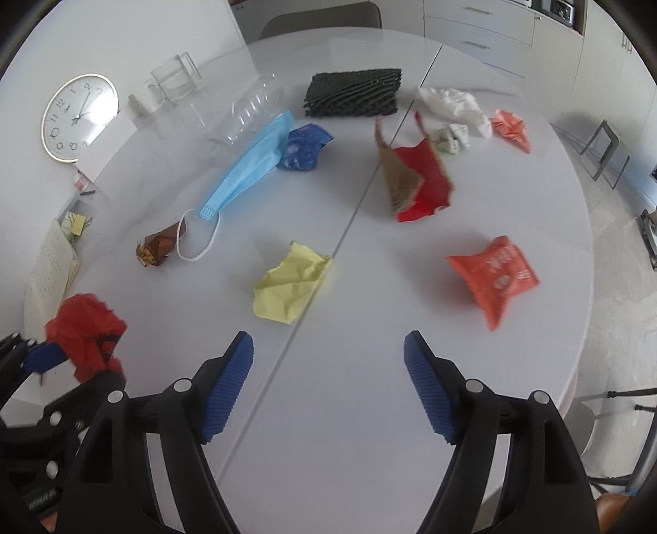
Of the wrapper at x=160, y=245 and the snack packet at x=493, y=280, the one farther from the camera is the wrapper.
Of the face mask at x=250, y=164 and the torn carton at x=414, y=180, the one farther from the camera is the face mask.
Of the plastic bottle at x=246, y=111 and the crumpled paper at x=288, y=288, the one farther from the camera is the plastic bottle.
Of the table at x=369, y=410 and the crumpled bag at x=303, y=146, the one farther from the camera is the crumpled bag.
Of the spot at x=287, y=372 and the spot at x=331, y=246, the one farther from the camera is the spot at x=331, y=246.
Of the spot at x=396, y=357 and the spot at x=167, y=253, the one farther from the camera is the spot at x=167, y=253.
